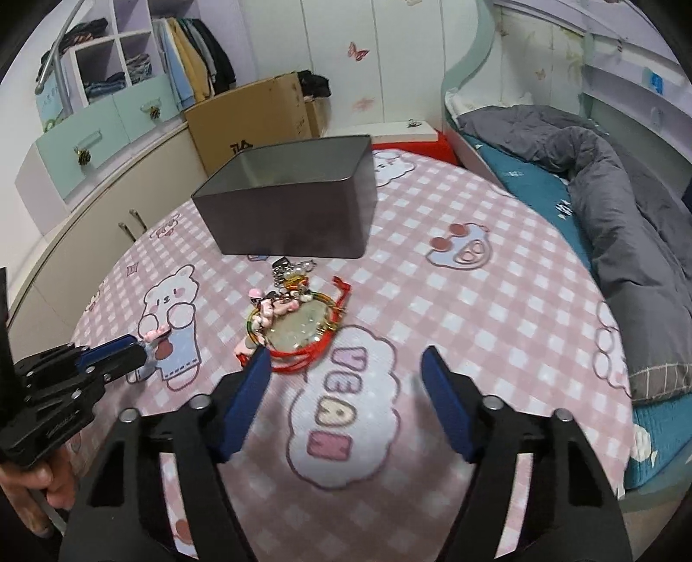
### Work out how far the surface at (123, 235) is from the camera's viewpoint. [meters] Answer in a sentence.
The surface at (123, 235) is at a depth of 0.616 m.

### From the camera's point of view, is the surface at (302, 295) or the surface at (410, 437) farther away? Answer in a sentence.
Of the surface at (410, 437) and the surface at (302, 295), the one sitting further away is the surface at (302, 295).

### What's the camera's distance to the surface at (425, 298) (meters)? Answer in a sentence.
The camera is separated from the surface at (425, 298) by 0.172 m.

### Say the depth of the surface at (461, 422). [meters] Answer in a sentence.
Seen from the camera, the surface at (461, 422) lies at a depth of 0.068 m.

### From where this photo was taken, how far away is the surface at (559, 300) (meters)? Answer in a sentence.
The depth of the surface at (559, 300) is 0.150 m.

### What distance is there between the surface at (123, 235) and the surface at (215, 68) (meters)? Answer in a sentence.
The segment joining the surface at (123, 235) and the surface at (215, 68) has a length of 1.042 m.

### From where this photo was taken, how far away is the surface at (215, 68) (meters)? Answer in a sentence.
The depth of the surface at (215, 68) is 0.953 m.

